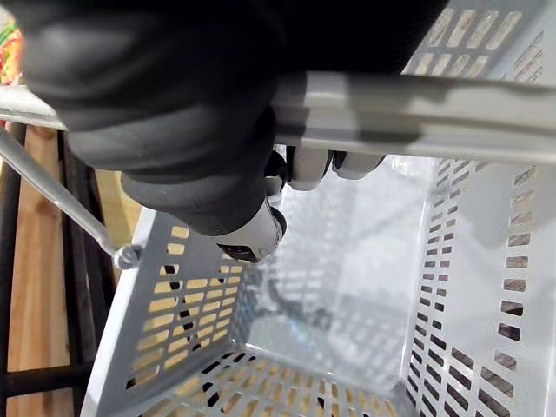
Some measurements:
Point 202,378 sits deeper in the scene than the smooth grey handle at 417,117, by 22 cm.
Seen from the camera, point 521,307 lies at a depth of 14 cm.
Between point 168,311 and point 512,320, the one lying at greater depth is point 168,311.
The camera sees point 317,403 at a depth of 26 cm.
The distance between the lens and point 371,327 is 31 cm.
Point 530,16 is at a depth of 17 cm.
